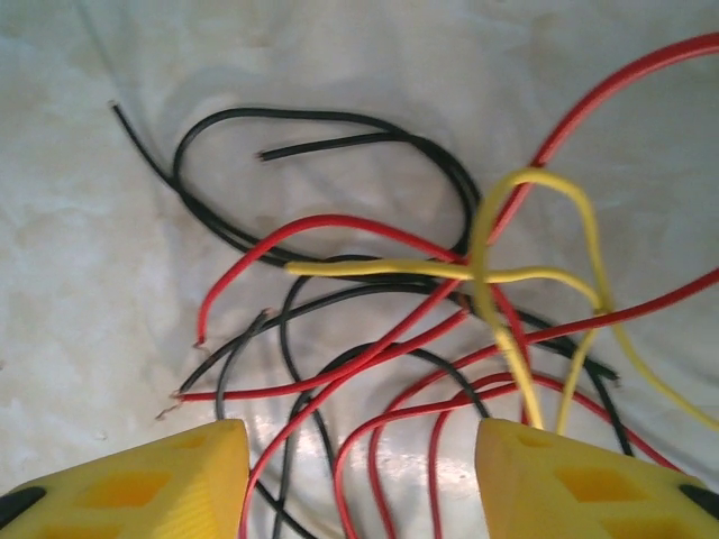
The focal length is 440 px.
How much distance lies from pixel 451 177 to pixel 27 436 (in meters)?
0.216

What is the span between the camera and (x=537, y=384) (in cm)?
16.0

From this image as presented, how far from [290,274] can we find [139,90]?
0.317 feet

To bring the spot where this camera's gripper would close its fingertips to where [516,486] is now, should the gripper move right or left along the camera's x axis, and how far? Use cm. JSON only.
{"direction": "right", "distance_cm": 2.5}

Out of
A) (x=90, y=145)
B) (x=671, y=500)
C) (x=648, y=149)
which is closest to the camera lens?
(x=671, y=500)

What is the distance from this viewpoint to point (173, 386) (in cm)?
18.4

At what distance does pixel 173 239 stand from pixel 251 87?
0.068 m

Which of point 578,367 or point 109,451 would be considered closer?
point 578,367

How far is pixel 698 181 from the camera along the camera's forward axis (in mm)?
146

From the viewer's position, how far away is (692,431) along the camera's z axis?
0.153 m

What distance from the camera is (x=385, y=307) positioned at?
0.547 ft

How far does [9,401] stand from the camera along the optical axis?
19.8 centimetres

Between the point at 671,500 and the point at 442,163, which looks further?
the point at 442,163

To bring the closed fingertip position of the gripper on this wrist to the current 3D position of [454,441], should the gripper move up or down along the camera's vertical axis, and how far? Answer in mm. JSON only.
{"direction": "down", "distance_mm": 28}

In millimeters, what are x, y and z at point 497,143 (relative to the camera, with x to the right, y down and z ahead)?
(49, -46, 156)

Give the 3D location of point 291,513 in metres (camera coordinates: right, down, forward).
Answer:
(-0.028, 0.098, 0.180)

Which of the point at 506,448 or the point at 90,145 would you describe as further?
the point at 90,145

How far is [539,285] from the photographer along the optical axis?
6.19 inches

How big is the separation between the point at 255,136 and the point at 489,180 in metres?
0.089

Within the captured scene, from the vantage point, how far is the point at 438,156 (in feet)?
0.510

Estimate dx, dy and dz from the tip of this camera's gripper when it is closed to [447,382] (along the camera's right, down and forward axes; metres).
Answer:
(0.032, 0.005, 0.072)

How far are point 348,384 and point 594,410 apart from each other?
8.9 cm

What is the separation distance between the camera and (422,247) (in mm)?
153

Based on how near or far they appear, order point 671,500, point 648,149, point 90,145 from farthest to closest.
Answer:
1. point 90,145
2. point 648,149
3. point 671,500

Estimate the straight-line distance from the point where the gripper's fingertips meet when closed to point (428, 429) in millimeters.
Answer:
82

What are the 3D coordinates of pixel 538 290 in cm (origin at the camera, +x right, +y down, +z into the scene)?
(6.4, 0.6, 15.7)

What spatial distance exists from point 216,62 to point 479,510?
0.200 m
